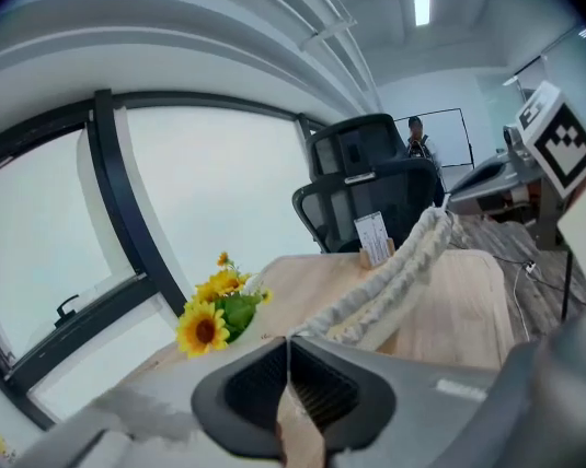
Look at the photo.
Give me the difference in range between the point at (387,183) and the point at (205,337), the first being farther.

Roughly 0.296 m.

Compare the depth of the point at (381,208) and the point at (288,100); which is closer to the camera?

I'd say the point at (381,208).

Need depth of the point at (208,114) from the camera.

Maybe 0.862 m.

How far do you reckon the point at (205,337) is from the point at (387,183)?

Somewhere around 0.608 m.

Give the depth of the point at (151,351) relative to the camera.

It's about 0.470 m away.

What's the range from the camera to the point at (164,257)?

Around 0.625 m.

